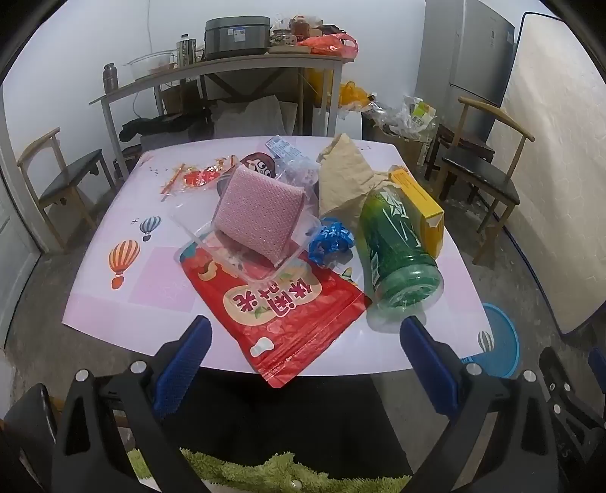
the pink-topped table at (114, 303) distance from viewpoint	21.8 centimetres
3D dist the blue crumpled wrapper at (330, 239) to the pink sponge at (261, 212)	8.0 centimetres
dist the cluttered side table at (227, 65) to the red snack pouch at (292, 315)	90.8 centimetres
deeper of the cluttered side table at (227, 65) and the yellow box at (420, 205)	The cluttered side table
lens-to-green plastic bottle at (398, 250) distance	21.3 centimetres
